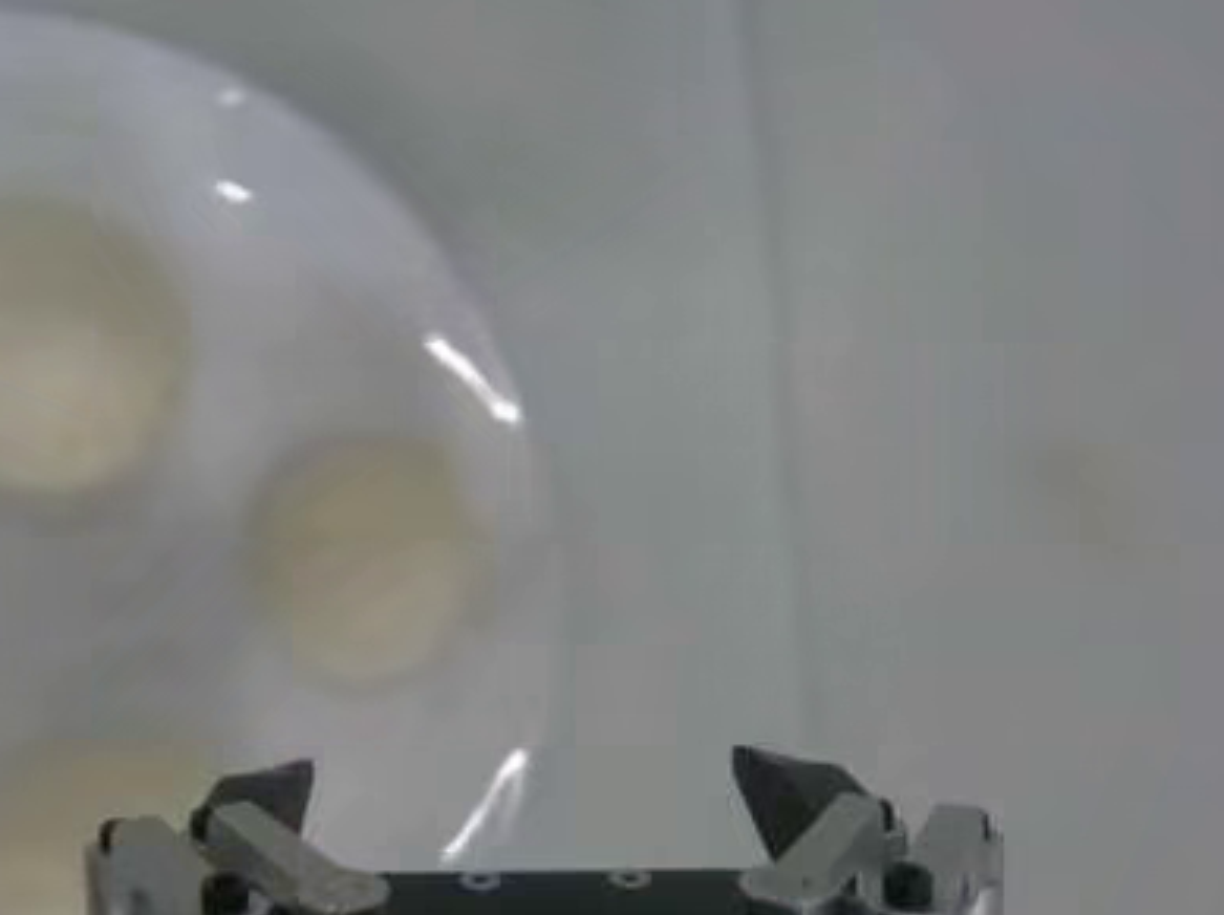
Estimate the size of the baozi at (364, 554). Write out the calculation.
Real size ≈ 8.1 cm
Opposite edges: (328, 452), (406, 671)
Size in pixels = √((406 − 328)² + (671 − 452)²) = 232 px
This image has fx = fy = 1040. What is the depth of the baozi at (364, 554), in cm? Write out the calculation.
Distance from the camera = focal length × real size ÷ size in pixels = 1040 × 8.1 ÷ 232 = 36.3 cm
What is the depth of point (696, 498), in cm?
48.3
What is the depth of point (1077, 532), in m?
0.443
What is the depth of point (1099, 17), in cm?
43.4
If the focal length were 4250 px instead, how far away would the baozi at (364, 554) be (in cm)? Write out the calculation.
Distance from the camera = focal length × real size ÷ size in pixels = 4250 × 8.1 ÷ 232 = 148.4 cm
